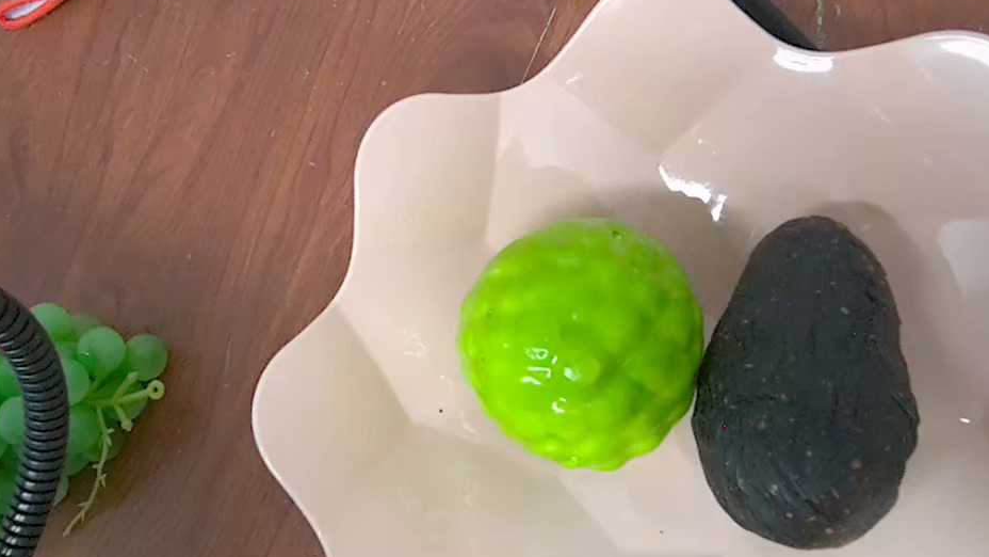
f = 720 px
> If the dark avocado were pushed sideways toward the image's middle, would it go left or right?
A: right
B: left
B: left
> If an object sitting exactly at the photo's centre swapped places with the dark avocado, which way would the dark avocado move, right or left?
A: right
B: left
B: left
